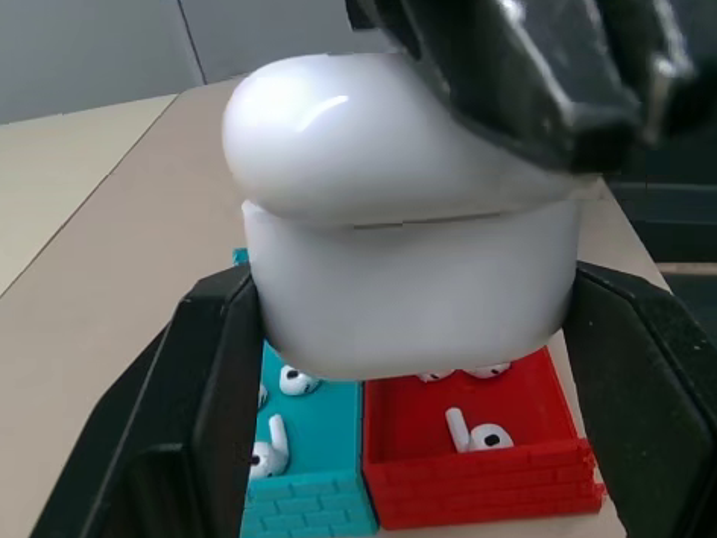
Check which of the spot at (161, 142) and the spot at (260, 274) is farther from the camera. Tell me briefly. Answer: The more distant is the spot at (161, 142).
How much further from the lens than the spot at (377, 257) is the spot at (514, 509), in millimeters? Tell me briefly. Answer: Just about 109 millimeters.
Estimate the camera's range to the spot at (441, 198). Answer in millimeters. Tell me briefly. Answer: Depth: 70 millimeters.
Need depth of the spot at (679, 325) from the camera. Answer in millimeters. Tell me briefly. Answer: It's about 71 millimeters away.
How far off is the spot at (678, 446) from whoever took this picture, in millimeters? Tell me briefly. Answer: I'd say 64 millimeters.
